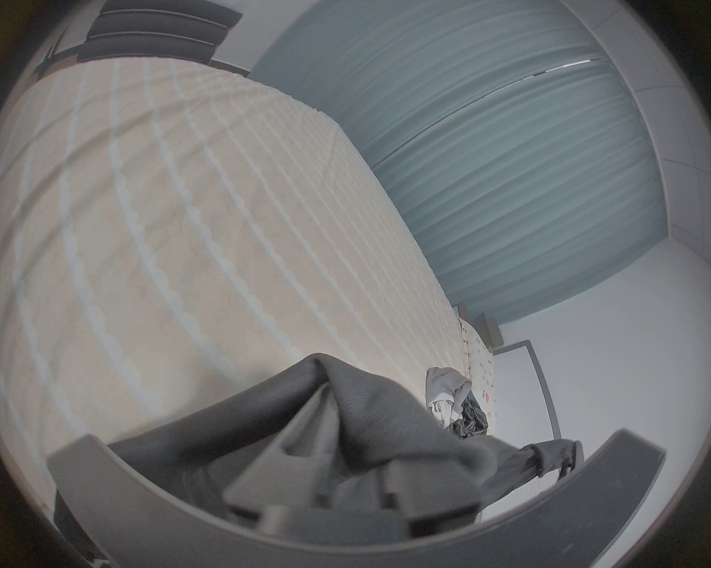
If you measured from the camera, would the point at 245,301 or the point at 367,133 be closer? The point at 245,301 is nearer the lens.
How much further from the lens than the point at 336,347 is the point at 362,346? It's 0.053 m deeper.
Give the depth of the point at 483,330 relative to the camera. The point at 483,330 sits about 1.456 m away.
